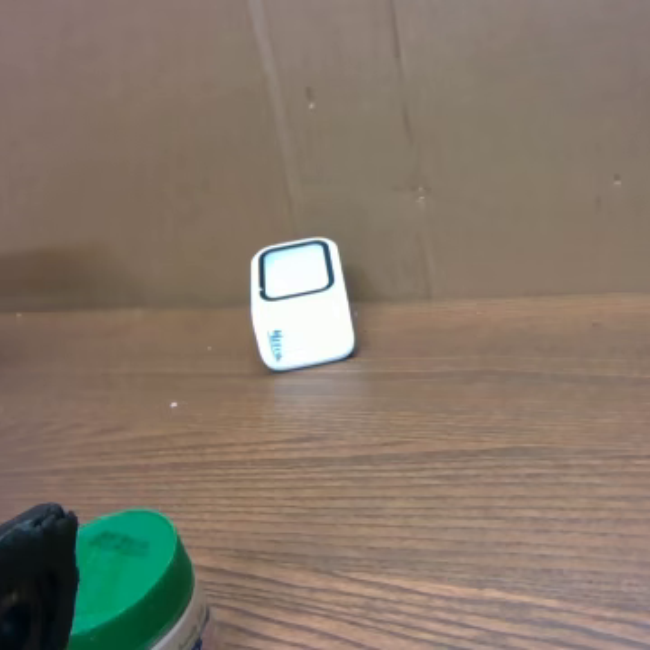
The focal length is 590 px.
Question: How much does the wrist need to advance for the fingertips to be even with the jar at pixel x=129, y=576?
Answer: 99 mm.

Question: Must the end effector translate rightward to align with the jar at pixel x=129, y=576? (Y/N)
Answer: N.

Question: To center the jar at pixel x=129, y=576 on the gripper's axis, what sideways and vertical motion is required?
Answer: 104 mm to the left, 121 mm down.

